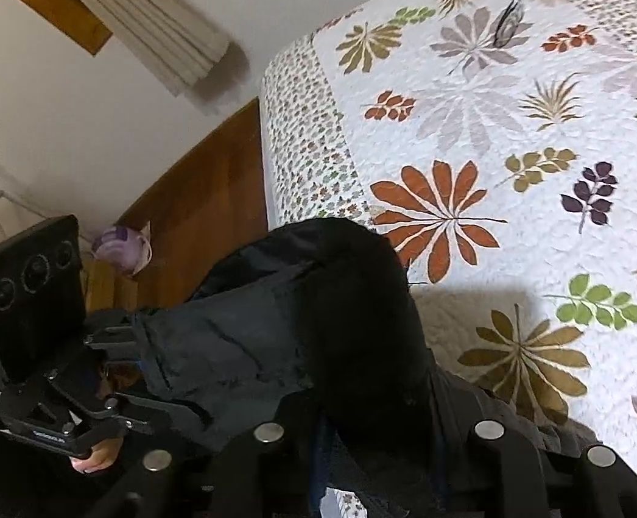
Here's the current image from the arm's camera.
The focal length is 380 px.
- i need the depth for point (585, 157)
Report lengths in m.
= 0.345
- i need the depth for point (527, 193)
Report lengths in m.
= 0.373
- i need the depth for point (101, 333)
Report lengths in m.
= 0.199
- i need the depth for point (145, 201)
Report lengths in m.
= 1.802
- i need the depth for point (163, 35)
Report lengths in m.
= 0.985
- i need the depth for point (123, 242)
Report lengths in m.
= 1.775
